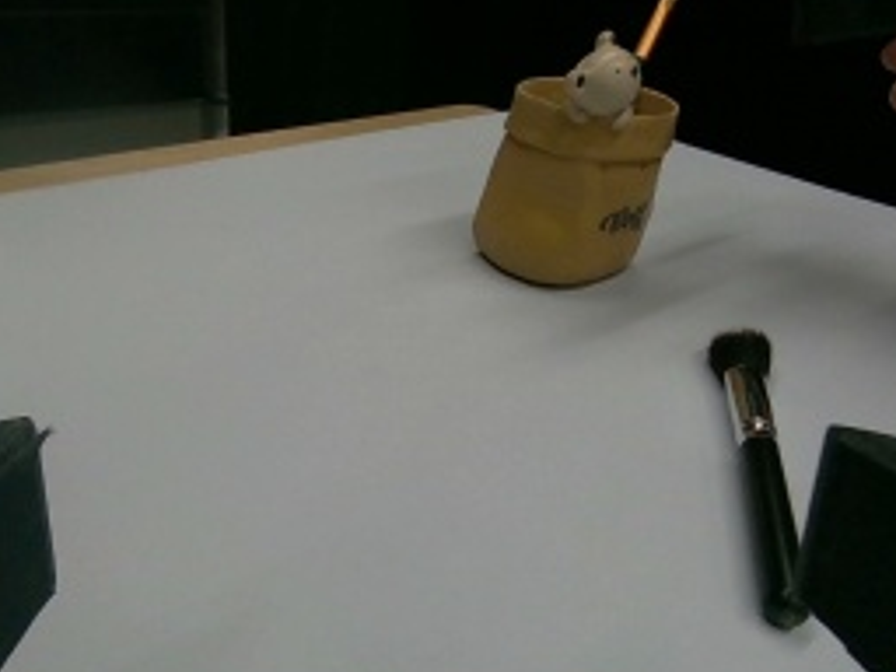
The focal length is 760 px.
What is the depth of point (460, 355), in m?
0.301
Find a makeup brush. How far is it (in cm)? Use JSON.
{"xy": [740, 355], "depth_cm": 28.9}
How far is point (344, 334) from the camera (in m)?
0.308
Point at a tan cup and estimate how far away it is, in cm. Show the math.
Location: (572, 183)
Edges: (497, 157), (647, 203)
Span in pixels = sqrt((647 - 497)**2 + (203 - 157)**2) = 157 px
Real span ~ 7.1 cm
Distance from the camera = focal length * real span / span in pixels = 760 * 7.1 / 157 = 34.4 cm
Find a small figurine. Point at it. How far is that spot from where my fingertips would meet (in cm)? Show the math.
Where the fingertips would meet: at (412, 461), depth ~ 11.4 cm
Small figurine: at (600, 85), depth ~ 29.7 cm
Forward = object depth - fingertip depth = 29.7 - 11.4 = 18.3 cm
Right of the fingertips ~ 9.0 cm
Down from the fingertips ~ -13.5 cm
Straight-line distance = sqrt(forward**2 + right**2 + down**2) = sqrt(18.3**2 + 9.0**2 + (-13.5)**2) = 24.5 cm
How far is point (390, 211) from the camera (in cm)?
42.4
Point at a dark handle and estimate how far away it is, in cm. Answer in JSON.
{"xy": [771, 516], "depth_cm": 21.8}
